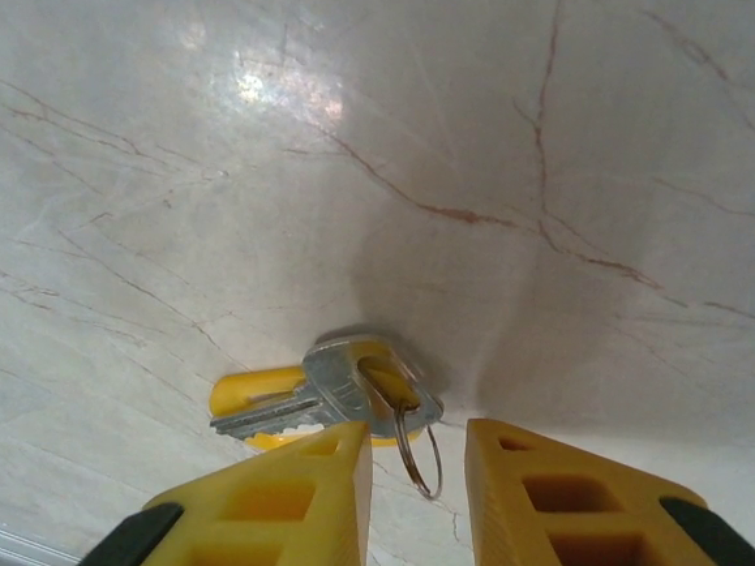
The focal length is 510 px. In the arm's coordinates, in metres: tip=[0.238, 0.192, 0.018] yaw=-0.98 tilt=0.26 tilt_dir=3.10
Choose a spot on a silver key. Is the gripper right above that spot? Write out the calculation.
Silver key: pixel (331, 395)
Going straight down, the gripper lands at: (418, 439)
Offset right in the picture ≈ -0.017 m
Offset up in the picture ≈ 0.008 m
Picture right, in the arm's axes = (cos(yaw), sin(yaw)) = (cos(-0.98), sin(-0.98)) = (0.557, -0.830)
Picture up, in the arm's axes = (-sin(yaw), cos(yaw)) = (0.830, 0.557)
Move = offset right × picture right + offset up × picture up = -0.017 × (0.557, -0.830) + 0.008 × (0.830, 0.557) = (-0.003, 0.019) m
Goal = tip + move = (0.238, 0.192) + (-0.003, 0.019) = (0.235, 0.211) m
Length of the move = √((-0.003)² + 0.019²) = 0.019 m
Lined up (within 0.02 m)? 0.019 < 0.02, so yes
